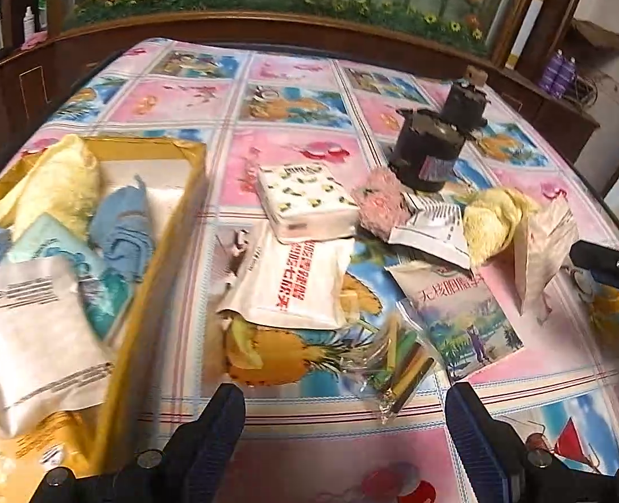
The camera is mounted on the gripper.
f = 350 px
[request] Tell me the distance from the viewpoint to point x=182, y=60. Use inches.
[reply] 18.9 in.
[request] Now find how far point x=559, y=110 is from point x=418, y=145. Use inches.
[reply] 56.9 in.
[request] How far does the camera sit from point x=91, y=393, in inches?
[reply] 4.7 in.
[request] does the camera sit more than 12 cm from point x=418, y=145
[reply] Yes.
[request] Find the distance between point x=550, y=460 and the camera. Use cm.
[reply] 5.8 cm.
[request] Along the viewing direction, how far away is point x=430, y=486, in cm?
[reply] 13.5 cm.
